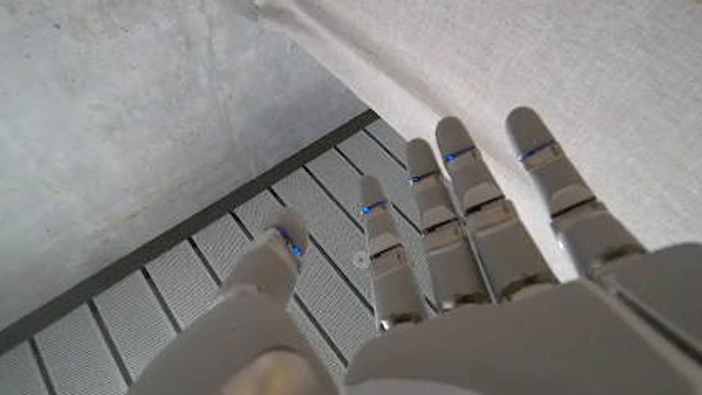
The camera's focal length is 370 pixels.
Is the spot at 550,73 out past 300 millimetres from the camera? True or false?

True

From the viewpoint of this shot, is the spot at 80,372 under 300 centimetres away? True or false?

True

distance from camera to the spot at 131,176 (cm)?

~125.4 centimetres

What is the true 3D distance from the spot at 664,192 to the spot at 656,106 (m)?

~0.115 metres

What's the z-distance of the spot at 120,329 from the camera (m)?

~1.324 metres

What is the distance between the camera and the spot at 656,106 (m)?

~0.492 metres

